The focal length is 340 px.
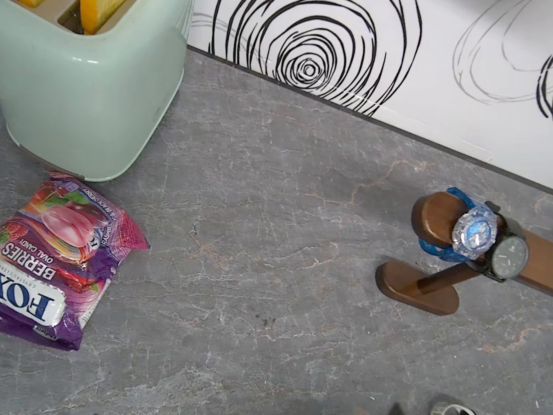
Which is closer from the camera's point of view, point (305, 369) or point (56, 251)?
point (56, 251)

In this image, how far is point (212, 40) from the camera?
0.54m

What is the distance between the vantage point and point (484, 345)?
497 millimetres

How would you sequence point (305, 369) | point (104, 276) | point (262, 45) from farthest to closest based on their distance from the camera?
point (262, 45), point (305, 369), point (104, 276)

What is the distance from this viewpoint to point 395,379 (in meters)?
0.41

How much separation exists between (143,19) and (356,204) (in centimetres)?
35.5

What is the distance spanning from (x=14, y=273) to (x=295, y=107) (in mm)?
431

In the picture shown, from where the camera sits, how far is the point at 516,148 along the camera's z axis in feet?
2.29

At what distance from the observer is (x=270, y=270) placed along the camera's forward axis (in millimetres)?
409

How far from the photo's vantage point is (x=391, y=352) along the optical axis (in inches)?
16.89

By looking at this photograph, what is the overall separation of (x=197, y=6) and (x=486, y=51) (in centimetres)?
42.7

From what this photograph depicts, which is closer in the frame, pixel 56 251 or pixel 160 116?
pixel 56 251

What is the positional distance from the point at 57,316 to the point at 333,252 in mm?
331

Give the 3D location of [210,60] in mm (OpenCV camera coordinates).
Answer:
(-103, -205, 520)

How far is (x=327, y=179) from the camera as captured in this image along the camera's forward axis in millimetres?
514

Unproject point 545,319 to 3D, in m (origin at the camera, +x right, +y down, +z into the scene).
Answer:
(0.429, 0.173, 0.574)

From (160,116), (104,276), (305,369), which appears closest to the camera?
(104,276)

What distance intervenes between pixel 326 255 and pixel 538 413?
36.8 cm

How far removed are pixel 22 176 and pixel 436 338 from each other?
545mm

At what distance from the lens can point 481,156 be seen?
2.364 ft

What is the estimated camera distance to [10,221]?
11.26 inches

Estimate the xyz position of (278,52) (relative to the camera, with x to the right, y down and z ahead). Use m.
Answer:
(0.000, -0.225, 0.557)

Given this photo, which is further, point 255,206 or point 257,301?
point 255,206
